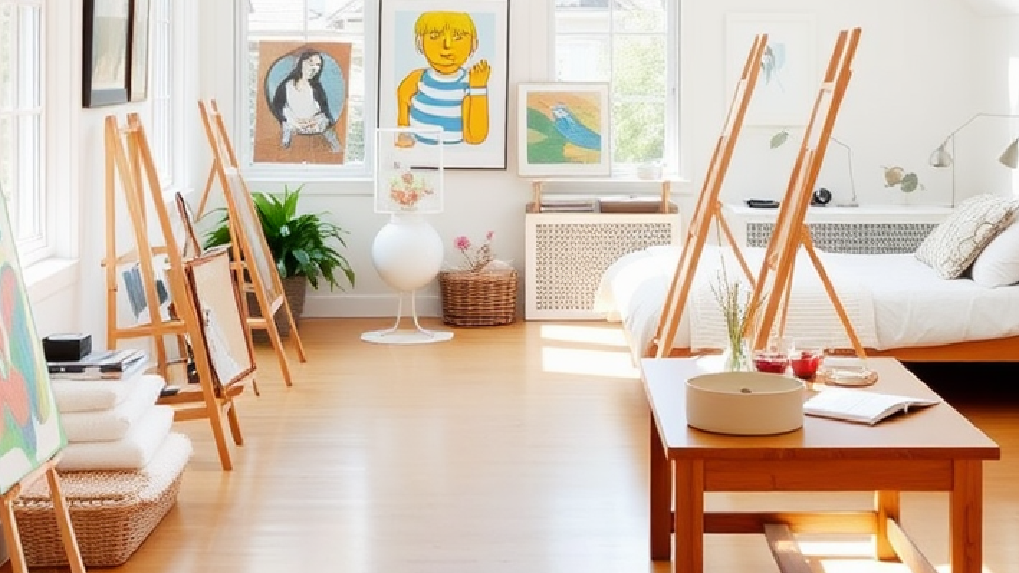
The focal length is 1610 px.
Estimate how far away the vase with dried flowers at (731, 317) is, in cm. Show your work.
Edge pixels: (722, 266), (741, 371)
Physical span ≈ 27.8 cm
Span in pixels = √((741 - 722)² + (371 - 266)²) = 107 px
Distance from the camera = focal length × physical span / span in pixels = 1610 × 27.8 / 107 = 418.3 cm
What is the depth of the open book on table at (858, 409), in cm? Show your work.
Edge pixels: (805, 401), (927, 408)
Physical span ≈ 30.5 cm
Span in pixels = √((927 - 805)² + (408 - 401)²) = 122 px
Distance from the camera = focal length × physical span / span in pixels = 1610 × 30.5 / 122 = 402.5 cm
